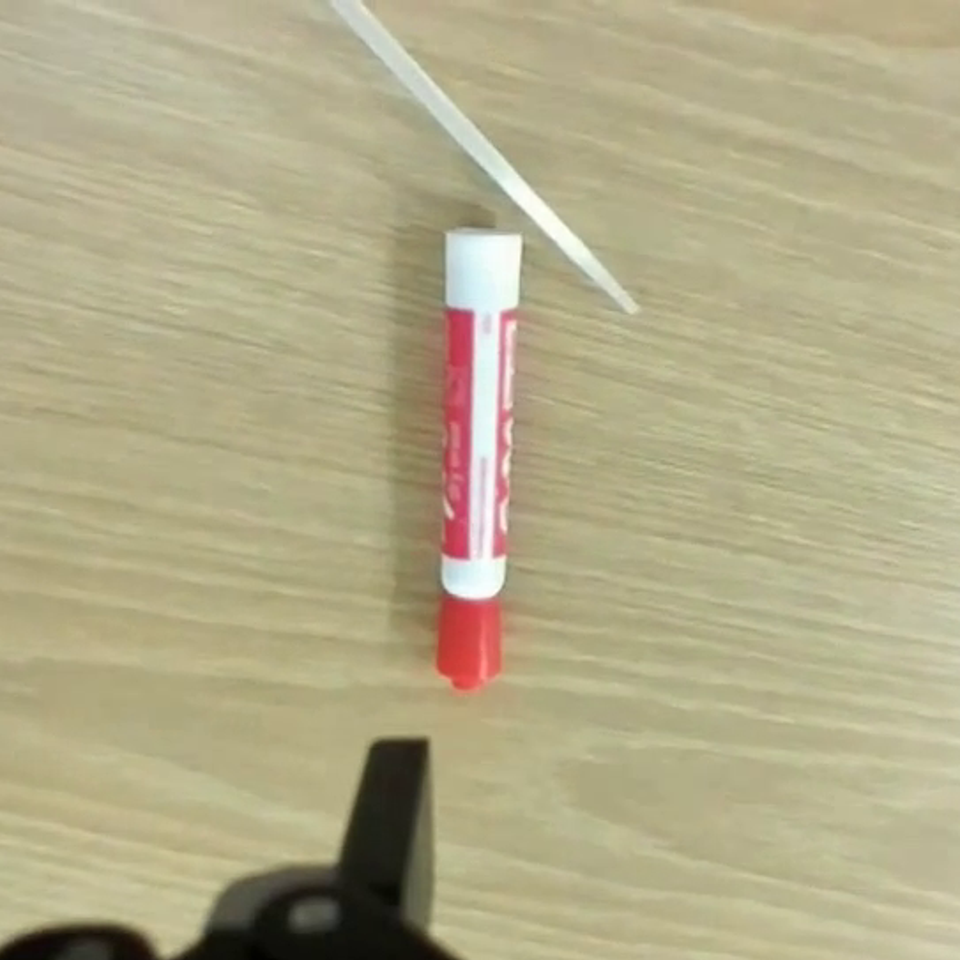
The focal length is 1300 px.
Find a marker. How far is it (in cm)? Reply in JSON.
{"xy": [480, 250], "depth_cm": 30.8}
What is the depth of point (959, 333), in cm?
34.8
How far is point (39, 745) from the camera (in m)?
0.35
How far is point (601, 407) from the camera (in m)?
0.34
